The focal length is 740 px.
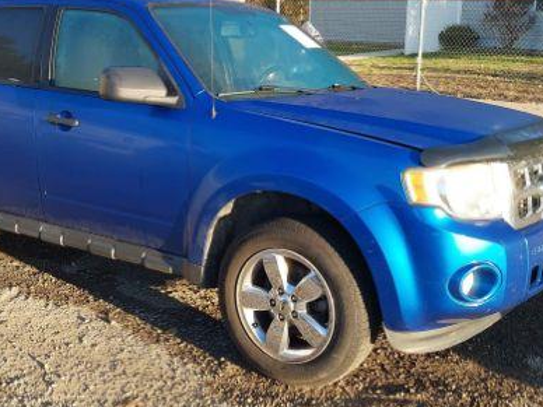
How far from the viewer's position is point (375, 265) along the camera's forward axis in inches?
122

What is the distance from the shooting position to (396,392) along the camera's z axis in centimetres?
352

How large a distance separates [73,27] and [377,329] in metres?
2.45

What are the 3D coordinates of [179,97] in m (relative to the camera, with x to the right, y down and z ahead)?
(-0.46, -0.53, 3.70)

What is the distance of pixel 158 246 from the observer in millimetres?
3891

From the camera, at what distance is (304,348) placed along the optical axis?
3472mm

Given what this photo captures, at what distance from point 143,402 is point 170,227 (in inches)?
34.8

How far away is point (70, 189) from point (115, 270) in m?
1.01

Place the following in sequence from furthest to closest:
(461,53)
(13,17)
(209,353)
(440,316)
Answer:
1. (461,53)
2. (13,17)
3. (209,353)
4. (440,316)

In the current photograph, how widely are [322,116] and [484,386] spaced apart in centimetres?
149

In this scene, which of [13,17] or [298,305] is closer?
[298,305]

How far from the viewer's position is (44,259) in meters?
5.26

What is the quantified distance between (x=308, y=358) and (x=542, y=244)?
1.17 m

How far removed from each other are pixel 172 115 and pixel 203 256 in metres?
0.72

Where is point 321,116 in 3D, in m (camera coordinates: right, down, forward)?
(0.23, -0.41, 3.45)

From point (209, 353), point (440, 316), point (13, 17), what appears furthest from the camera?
point (13, 17)

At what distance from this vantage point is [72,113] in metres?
4.05

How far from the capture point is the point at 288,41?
14.8 feet

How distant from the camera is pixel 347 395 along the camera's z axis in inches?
137

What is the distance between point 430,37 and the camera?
24181 mm

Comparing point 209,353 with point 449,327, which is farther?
point 209,353

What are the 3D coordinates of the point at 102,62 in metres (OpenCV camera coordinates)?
(-0.94, -0.79, 4.10)

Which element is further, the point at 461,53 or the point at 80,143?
the point at 461,53
